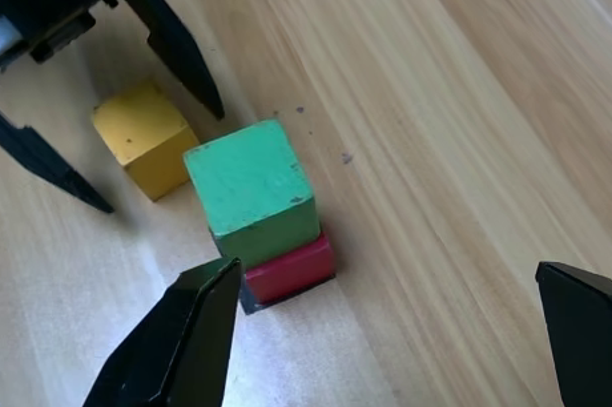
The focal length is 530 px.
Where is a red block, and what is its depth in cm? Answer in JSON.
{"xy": [290, 268], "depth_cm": 23.3}
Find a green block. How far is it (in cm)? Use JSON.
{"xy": [249, 181], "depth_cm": 20.1}
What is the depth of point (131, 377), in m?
0.08
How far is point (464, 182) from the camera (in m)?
0.28
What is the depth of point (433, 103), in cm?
30.5
